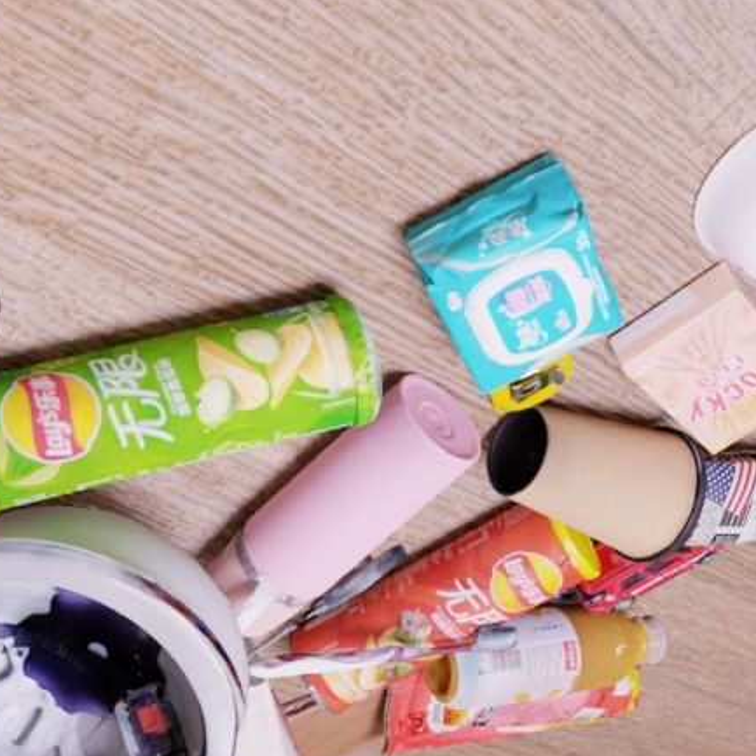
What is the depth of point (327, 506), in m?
0.935
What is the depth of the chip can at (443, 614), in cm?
111.3
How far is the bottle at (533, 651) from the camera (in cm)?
120.0
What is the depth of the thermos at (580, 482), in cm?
103.5
